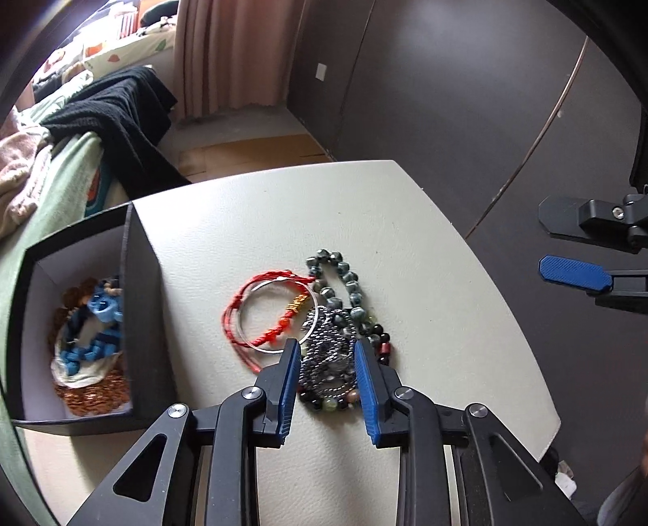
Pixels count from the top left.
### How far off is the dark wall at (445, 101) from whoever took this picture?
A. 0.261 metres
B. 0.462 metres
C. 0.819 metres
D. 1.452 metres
B

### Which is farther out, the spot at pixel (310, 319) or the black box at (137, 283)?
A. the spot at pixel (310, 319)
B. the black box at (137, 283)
A

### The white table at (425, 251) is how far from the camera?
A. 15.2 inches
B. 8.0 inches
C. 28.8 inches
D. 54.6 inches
B

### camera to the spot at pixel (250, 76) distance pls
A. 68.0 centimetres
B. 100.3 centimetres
B

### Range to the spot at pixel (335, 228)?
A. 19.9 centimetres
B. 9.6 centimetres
A

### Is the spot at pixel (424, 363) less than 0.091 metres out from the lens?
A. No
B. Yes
A

